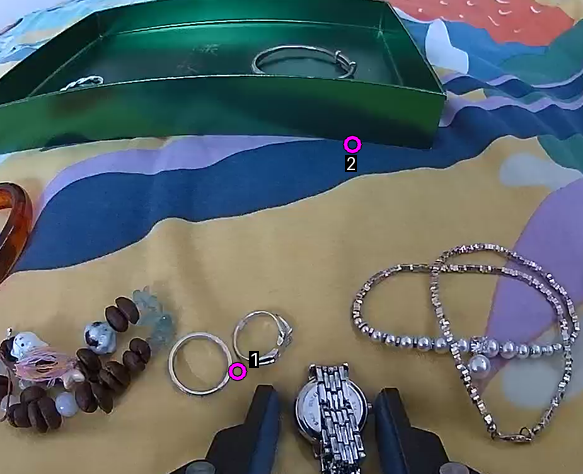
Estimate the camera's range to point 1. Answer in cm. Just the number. 11.1
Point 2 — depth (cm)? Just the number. 19.1
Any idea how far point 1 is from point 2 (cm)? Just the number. 12.7
